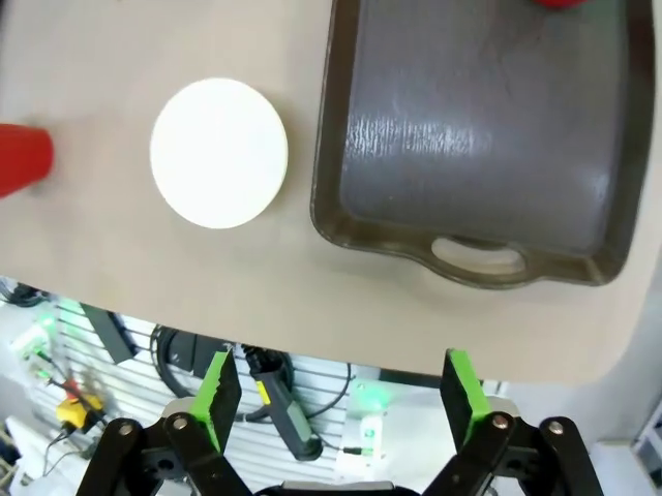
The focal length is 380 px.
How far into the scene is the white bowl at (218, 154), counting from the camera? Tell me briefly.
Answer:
0.264 m, roughly.
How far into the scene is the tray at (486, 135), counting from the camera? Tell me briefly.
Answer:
0.278 m, roughly.
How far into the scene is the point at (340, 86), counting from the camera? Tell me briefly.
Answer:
0.271 m, roughly.
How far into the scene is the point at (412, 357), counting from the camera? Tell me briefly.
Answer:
0.352 m, roughly.
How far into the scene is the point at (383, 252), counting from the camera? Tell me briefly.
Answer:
0.296 m, roughly.
